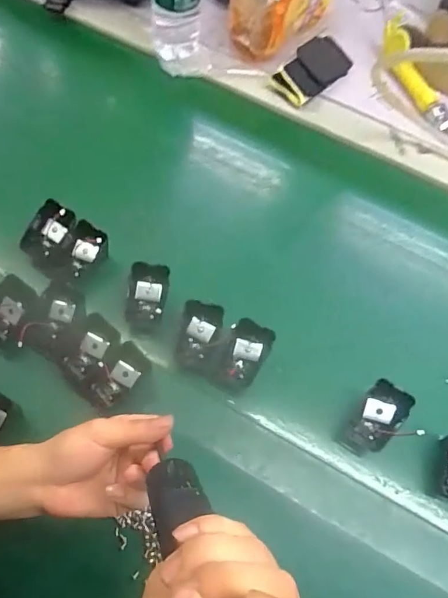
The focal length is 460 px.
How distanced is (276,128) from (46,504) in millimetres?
583

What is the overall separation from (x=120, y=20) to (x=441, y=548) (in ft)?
2.632

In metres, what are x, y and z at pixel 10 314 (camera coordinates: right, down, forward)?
(-0.232, 0.023, 0.475)

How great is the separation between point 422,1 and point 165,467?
2.887 feet

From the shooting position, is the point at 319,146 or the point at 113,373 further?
the point at 319,146

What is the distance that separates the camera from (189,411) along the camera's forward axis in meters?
0.481

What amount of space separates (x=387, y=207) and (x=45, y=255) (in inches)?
17.32

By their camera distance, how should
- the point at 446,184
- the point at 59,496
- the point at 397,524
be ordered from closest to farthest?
the point at 59,496, the point at 397,524, the point at 446,184

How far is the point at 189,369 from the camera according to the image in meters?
0.496

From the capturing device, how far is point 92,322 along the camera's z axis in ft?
1.554

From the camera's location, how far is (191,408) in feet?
1.582

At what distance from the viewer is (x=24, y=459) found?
0.318 m

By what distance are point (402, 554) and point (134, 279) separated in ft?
1.302

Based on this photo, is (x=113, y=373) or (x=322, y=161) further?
(x=322, y=161)

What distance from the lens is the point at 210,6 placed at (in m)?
0.769

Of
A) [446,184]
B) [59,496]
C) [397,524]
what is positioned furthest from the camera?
[446,184]

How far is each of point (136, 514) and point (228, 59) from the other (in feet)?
2.045

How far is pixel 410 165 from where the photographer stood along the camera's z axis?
0.675 m

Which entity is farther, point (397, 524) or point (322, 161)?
point (322, 161)

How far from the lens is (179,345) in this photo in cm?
50.2

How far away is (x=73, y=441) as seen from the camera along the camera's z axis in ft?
1.029

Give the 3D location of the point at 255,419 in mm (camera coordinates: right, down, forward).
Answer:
(31, 134, 475)

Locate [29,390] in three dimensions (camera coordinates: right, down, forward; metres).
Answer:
(-0.221, 0.107, 0.482)
